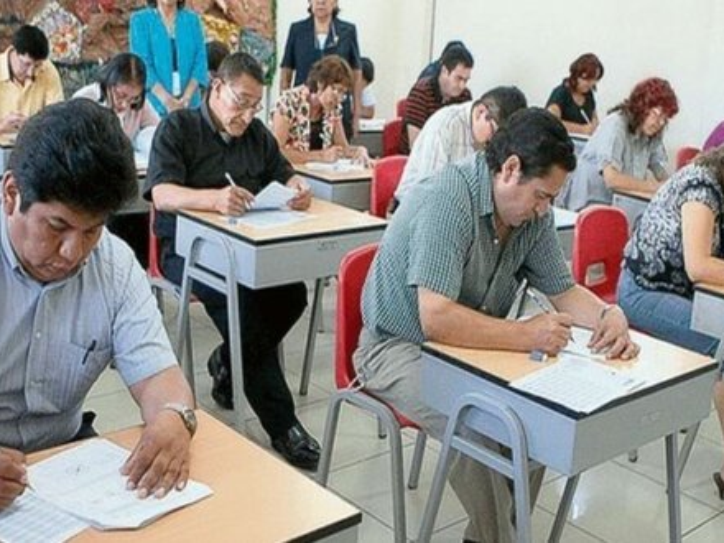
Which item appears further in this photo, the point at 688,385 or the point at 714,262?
the point at 714,262

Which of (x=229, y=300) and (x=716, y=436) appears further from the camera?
(x=716, y=436)

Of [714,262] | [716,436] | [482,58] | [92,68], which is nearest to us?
[714,262]

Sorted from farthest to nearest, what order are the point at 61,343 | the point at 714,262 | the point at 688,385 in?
the point at 714,262, the point at 688,385, the point at 61,343

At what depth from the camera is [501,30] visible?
741 centimetres

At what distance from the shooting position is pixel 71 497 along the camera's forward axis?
1.35m

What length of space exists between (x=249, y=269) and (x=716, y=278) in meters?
1.44

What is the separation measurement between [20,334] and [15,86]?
365 centimetres

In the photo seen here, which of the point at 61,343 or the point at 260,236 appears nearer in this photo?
the point at 61,343

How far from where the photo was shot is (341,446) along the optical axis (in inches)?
126

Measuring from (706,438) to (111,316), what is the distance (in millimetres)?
2541

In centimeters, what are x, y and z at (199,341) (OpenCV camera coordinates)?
(-70, 30, 409)

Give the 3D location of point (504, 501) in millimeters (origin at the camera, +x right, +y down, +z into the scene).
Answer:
(341, 550, 2224)

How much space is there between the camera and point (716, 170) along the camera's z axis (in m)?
2.90

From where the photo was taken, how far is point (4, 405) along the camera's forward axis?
160 cm

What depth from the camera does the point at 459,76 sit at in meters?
5.93

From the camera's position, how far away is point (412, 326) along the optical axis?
2.28 meters

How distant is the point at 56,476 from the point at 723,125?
15.6ft

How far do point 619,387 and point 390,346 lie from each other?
0.61m

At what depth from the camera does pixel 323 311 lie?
14.9 ft

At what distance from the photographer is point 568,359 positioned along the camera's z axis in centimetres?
208

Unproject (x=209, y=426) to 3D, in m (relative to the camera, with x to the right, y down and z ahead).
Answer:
(-0.27, 0.27, 1.66)

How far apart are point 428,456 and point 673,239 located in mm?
1083
